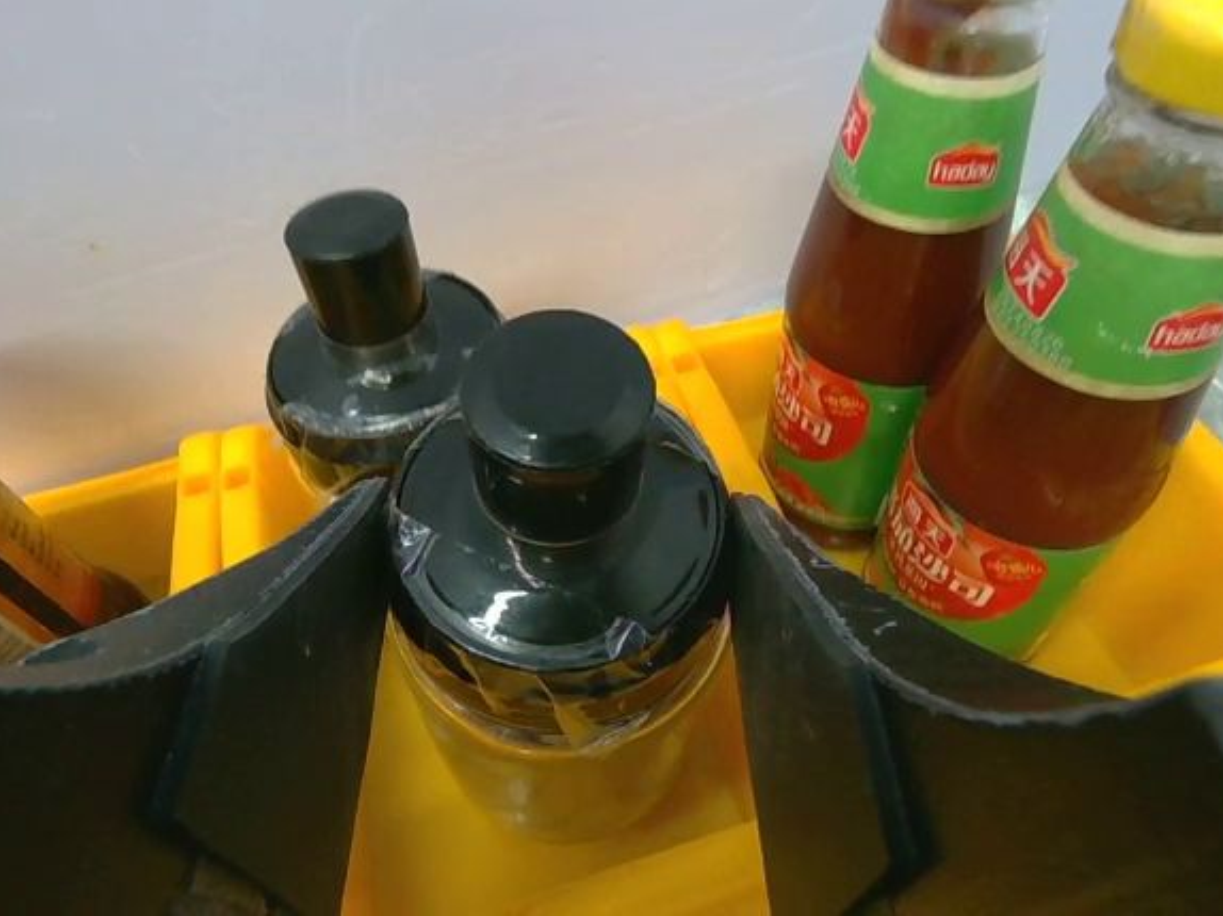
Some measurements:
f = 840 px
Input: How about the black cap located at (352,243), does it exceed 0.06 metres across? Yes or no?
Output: no
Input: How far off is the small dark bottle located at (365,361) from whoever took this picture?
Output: 0.178 metres
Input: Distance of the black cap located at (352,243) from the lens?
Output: 0.162 metres
